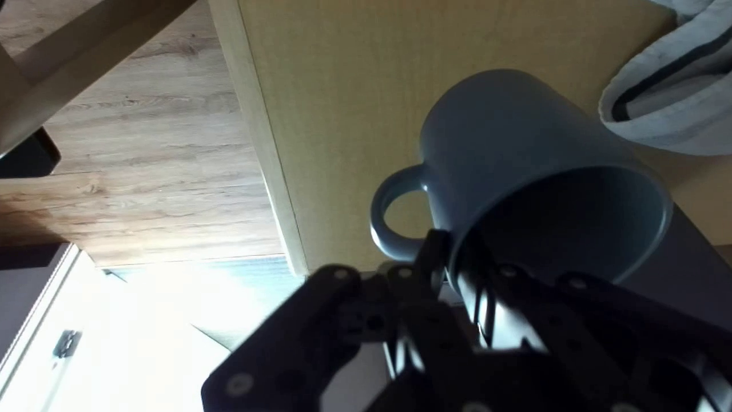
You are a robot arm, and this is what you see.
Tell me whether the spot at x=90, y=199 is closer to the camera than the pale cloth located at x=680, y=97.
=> no
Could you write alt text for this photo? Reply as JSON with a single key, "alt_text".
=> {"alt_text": "A black robotic gripper at a tilted gray mug above a tan wooden surface, with a pale cloth at the upper right."}
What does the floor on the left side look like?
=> Light wood planks with visible grain
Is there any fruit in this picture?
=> No, none is visible
